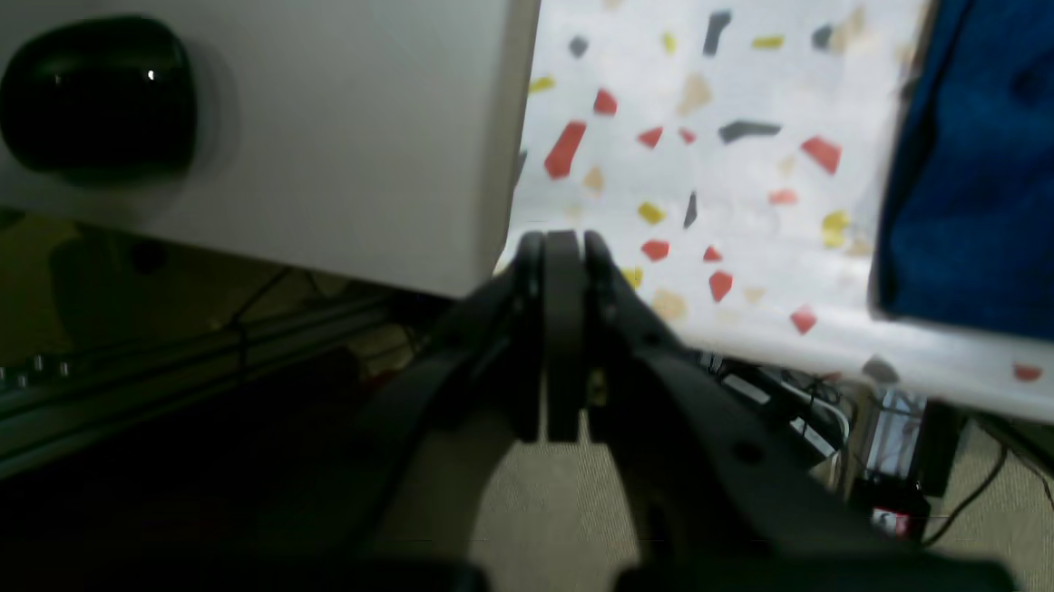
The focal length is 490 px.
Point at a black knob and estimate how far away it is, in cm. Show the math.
Position in the image: (93, 92)
Opposite edges: (87, 20), (105, 183)
Span in the image = √((105 - 87)² + (183 - 20)²) = 164 px
True span ≈ 7.4 cm
Depth = focal length · true span / span in the image = 490 · 7.4 / 164 = 22.1 cm
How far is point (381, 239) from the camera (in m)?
0.212
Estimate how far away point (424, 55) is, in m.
0.196
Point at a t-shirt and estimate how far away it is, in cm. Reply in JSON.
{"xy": [1010, 141], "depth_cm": 14.9}
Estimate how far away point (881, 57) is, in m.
0.158
